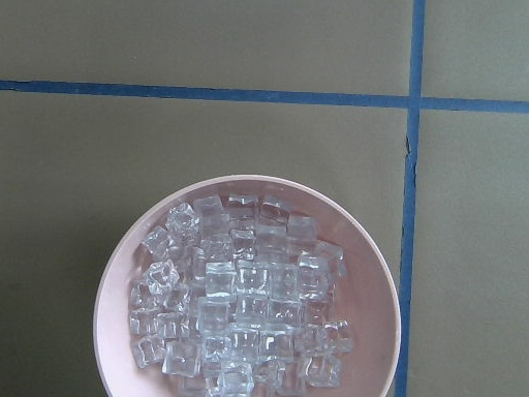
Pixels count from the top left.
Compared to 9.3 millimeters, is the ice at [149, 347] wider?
yep

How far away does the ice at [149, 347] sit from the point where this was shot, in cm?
35.9 centimeters

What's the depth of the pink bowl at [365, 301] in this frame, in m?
0.343 meters

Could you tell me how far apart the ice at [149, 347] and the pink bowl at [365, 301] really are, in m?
0.163 meters

